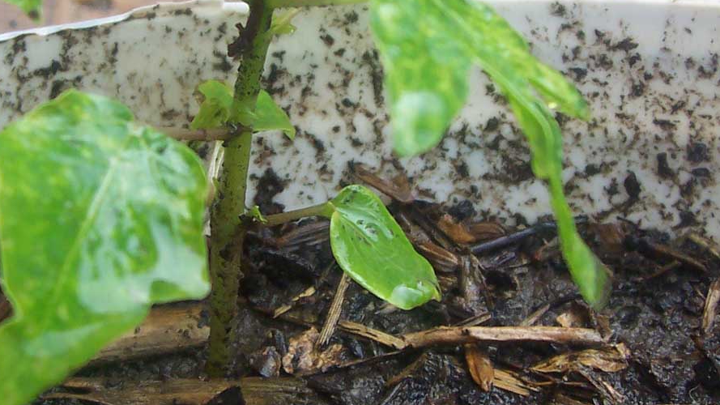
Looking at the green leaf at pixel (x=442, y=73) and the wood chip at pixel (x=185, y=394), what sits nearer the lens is the green leaf.
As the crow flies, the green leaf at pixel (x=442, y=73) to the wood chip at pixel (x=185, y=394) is thirteen centimetres.
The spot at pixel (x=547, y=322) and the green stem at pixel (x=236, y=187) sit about nine centimetres from each other.
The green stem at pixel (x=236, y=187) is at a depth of thirty centimetres.
